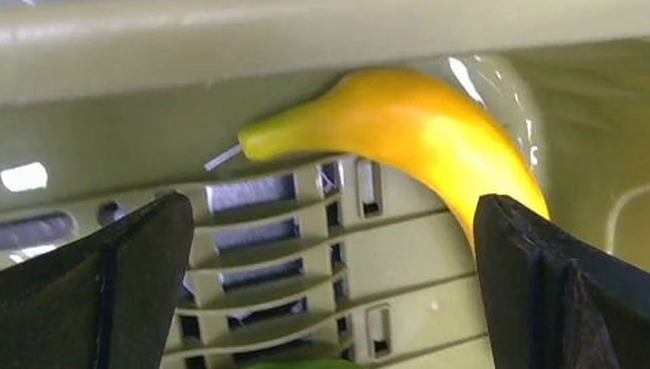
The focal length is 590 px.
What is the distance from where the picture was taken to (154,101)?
0.637 ft

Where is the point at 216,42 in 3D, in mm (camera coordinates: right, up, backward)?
(-10, 14, -57)

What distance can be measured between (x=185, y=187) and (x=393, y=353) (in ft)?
0.387

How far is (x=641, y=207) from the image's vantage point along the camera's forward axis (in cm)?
20.5

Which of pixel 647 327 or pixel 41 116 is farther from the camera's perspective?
pixel 41 116

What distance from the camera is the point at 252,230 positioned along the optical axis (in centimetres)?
22.1

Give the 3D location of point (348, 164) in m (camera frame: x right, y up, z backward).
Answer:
(0.009, 0.008, -0.223)

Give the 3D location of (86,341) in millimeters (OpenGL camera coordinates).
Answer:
(-36, -23, -94)

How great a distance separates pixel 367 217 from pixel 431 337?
0.067m

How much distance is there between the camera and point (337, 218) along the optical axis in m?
0.233

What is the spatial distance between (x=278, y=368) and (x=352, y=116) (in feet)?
0.317

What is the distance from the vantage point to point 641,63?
161mm

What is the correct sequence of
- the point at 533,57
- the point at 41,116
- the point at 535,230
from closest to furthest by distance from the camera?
the point at 535,230 → the point at 41,116 → the point at 533,57

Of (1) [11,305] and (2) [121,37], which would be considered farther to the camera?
(1) [11,305]

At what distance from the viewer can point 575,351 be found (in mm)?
81

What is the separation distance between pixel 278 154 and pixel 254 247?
1.56 inches

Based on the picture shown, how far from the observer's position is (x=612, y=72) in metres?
0.179

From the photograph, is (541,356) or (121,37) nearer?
(121,37)

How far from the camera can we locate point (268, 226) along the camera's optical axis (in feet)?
0.729

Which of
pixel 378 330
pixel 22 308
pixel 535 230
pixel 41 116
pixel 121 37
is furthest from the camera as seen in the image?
pixel 378 330

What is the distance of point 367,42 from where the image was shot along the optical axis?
6.0cm

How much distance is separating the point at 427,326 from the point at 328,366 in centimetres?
5.6

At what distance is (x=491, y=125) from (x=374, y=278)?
83mm
